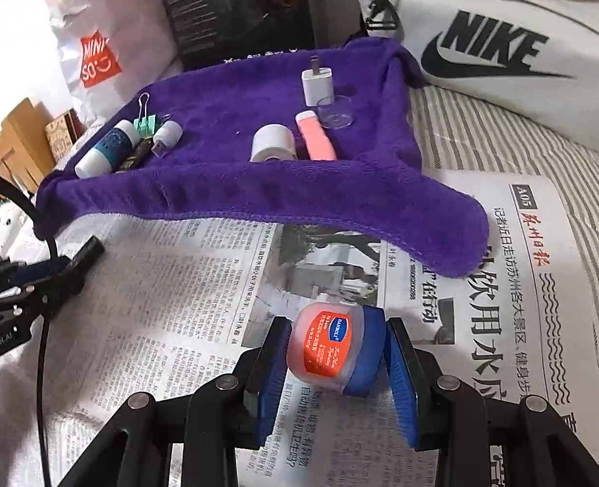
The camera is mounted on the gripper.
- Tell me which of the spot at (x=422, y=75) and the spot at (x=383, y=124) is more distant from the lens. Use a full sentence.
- Given the spot at (x=422, y=75) and the spot at (x=383, y=124), the farther one from the lens is the spot at (x=422, y=75).
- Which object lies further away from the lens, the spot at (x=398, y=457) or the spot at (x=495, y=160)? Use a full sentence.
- Of the two, the spot at (x=398, y=457) and the spot at (x=495, y=160), the farther is the spot at (x=495, y=160).
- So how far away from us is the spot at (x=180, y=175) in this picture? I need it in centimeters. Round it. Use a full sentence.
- Seen from the camera, the spot at (x=180, y=175) lies at a depth of 17 centimetres.
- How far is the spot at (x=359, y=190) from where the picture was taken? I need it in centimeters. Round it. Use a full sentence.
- The camera is separated from the spot at (x=359, y=190) by 14 centimetres.
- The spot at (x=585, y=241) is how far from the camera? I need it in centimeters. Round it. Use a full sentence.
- By my estimate, the spot at (x=585, y=241) is 12 centimetres from the camera.
